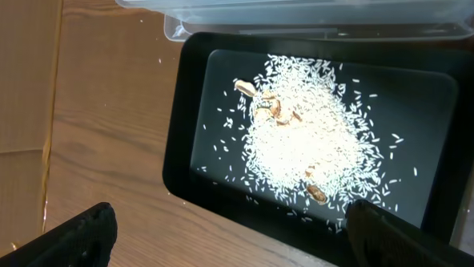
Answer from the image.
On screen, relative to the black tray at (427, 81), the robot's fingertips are lower.
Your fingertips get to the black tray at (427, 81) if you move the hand 6.7 in to the right, 0.3 in up and 5.6 in forward.
